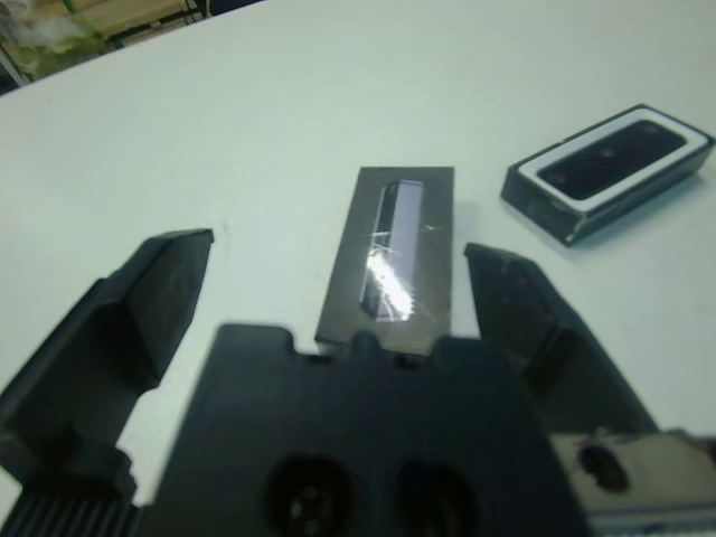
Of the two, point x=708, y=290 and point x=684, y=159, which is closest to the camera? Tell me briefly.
Going with point x=708, y=290.
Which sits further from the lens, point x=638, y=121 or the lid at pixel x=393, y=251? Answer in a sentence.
Point x=638, y=121 is farther.
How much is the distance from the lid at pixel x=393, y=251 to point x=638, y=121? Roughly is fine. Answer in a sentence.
I'd say 17 centimetres.
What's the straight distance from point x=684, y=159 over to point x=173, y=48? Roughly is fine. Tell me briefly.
About 56 centimetres apart.
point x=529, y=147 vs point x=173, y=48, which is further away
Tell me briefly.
Point x=173, y=48.
